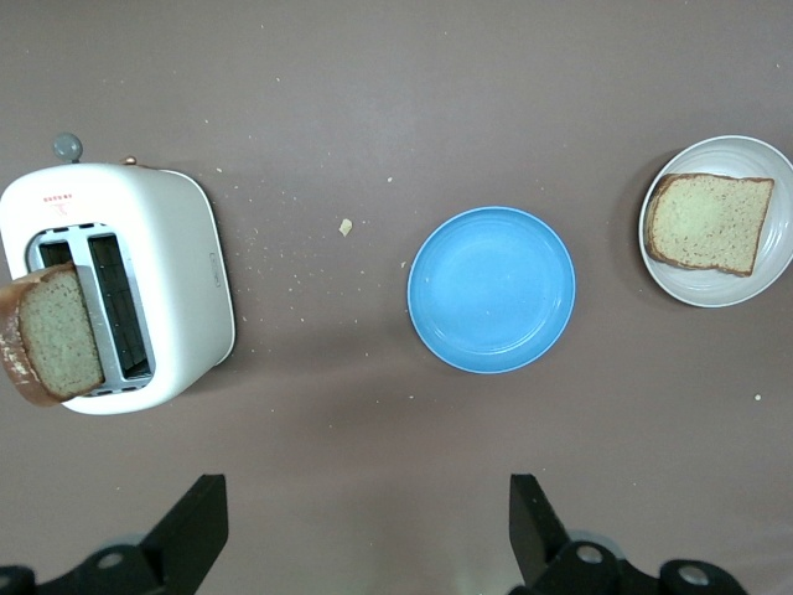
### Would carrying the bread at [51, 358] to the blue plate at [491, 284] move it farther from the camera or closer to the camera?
Farther

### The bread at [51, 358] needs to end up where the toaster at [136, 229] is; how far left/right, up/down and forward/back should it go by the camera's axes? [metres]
0.049m right, 0.105m up, 0.033m forward

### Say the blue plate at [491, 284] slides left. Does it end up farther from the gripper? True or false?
False

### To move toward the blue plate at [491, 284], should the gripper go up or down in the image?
Up

